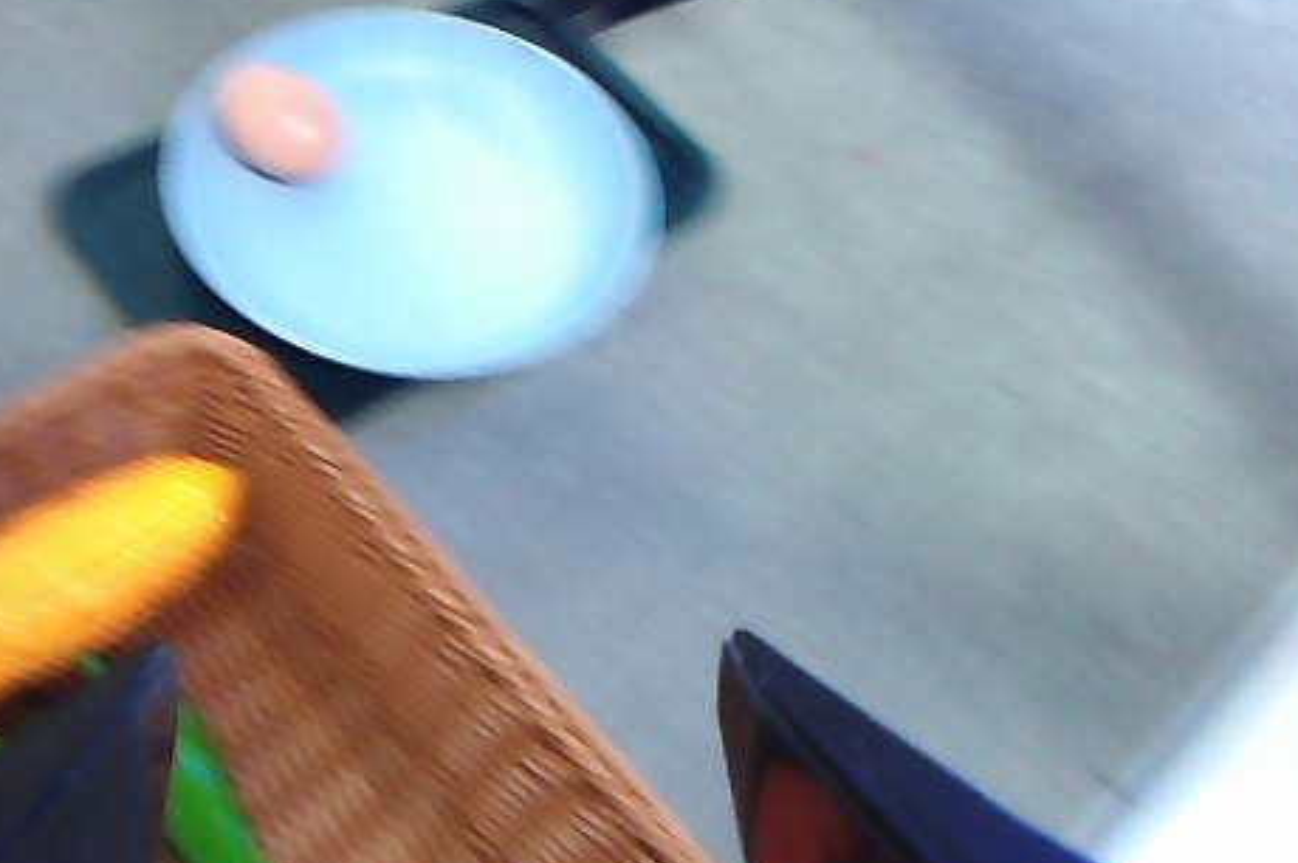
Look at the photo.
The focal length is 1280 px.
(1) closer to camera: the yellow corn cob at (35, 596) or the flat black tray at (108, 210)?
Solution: Closer: the yellow corn cob
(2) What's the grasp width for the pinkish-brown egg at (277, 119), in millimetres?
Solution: 59 millimetres wide.
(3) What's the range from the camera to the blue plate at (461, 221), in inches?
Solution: 22.7 inches, roughly.
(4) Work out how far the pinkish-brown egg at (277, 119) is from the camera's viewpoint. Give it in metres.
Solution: I'd estimate 0.547 metres.
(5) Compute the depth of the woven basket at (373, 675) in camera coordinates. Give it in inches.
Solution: Approximately 17.1 inches.
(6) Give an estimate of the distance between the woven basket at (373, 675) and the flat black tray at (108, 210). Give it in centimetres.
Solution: Around 24.4 centimetres.
